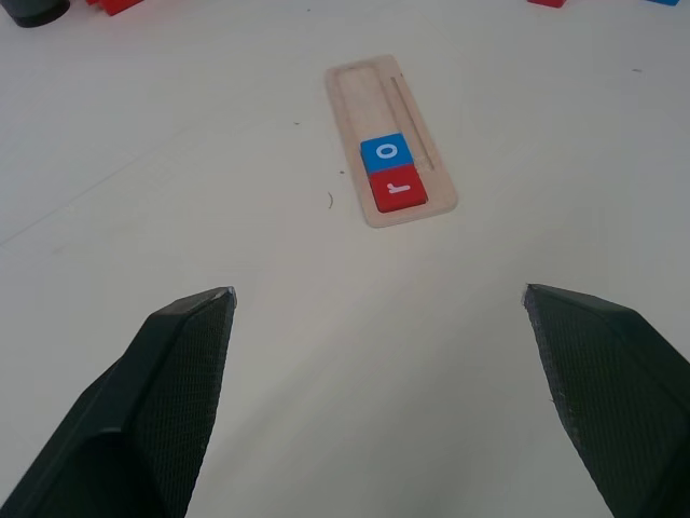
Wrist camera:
[INFO] camera depth of the spot at pixel (578, 439): 3.2 in
[INFO] depth of the spot at pixel (392, 73): 13.3 in
[INFO] measured distance the spot at pixel (392, 73) to the spot at pixel (100, 17): 13.9 in
[INFO] the spot at pixel (127, 353) depth: 2.7 in
[INFO] dist the spot at pixel (301, 209) to the spot at pixel (550, 373): 8.2 in
